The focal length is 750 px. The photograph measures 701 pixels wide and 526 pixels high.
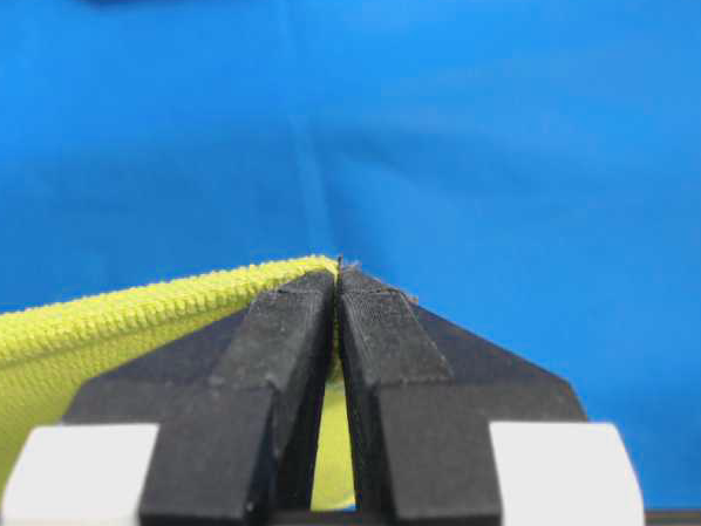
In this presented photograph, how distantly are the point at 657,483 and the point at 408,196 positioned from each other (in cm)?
13.6

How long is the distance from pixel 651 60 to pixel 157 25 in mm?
219

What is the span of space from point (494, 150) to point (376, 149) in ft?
0.157

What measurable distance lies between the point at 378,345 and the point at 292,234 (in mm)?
200

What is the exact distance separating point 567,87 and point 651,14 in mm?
48

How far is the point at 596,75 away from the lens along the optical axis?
0.312 meters

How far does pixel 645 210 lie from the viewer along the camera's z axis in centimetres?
28.4

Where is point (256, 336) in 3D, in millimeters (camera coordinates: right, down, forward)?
(-12, 10, 97)

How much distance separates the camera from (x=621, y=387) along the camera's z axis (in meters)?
0.260

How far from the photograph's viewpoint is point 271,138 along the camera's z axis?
31.3cm

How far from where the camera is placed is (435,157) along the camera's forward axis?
306 mm

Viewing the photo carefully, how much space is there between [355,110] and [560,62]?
3.49 inches

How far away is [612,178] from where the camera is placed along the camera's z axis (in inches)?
11.56

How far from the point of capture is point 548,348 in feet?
0.881

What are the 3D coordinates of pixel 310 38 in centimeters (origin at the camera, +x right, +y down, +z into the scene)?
(-1.8, -10.1, 33.5)

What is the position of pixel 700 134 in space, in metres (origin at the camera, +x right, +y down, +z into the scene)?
(0.138, -0.051, 0.297)

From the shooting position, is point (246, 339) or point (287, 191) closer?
point (246, 339)

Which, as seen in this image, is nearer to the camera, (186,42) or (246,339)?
(246,339)

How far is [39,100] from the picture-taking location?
1.080 ft

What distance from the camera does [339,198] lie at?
29.9cm
